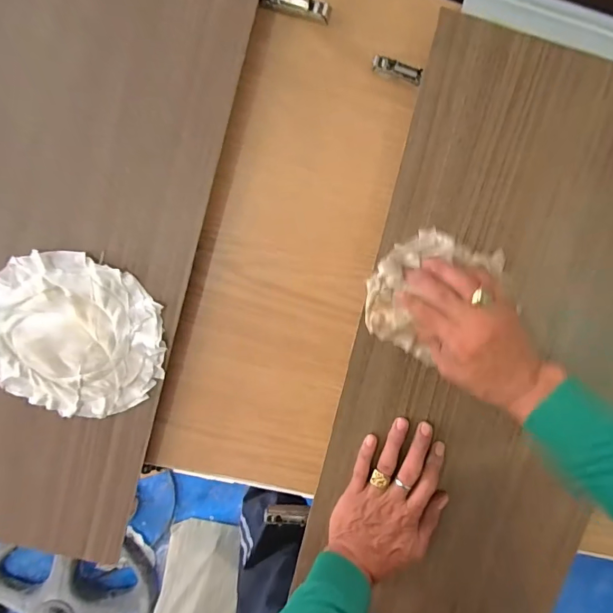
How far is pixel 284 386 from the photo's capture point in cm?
53.0

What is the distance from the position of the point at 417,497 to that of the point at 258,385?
233mm

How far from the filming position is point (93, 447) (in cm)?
50.9

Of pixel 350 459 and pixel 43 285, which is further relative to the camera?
pixel 350 459

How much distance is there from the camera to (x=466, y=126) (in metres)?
0.400

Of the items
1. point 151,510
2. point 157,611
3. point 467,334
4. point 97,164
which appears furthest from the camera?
point 151,510

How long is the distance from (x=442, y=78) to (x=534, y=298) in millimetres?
260

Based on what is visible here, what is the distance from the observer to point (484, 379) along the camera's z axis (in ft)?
1.294

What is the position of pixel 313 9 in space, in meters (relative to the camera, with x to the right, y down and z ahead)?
(0.008, -0.290, 0.387)

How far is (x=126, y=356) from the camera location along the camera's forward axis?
476 millimetres

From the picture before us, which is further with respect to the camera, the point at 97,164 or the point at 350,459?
the point at 350,459

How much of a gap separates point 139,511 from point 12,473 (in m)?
0.856

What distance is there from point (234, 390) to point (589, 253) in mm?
454

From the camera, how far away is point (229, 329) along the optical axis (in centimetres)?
50.6

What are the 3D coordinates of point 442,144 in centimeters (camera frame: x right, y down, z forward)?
(14.3, -17.0, 40.6)

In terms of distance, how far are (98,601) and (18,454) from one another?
1097 mm

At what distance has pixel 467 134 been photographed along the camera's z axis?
402mm

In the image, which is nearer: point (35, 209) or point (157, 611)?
point (35, 209)

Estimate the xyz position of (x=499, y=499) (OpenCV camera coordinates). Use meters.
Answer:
(0.249, 0.247, 0.509)

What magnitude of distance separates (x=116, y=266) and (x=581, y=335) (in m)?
0.525

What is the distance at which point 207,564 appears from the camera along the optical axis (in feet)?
3.965

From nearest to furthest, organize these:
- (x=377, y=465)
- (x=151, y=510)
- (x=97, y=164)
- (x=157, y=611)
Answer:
(x=97, y=164) → (x=377, y=465) → (x=157, y=611) → (x=151, y=510)

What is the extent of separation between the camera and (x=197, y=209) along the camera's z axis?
445 mm
